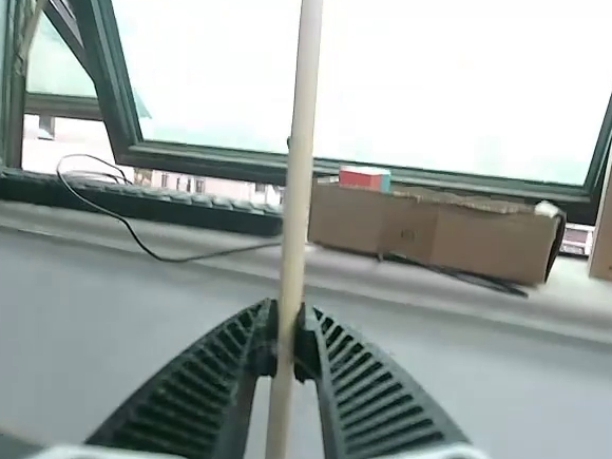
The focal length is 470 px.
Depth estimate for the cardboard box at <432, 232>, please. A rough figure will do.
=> approx. 36 cm
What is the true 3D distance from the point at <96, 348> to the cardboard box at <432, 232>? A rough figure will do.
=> approx. 37 cm
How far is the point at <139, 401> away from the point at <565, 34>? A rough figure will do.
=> approx. 72 cm
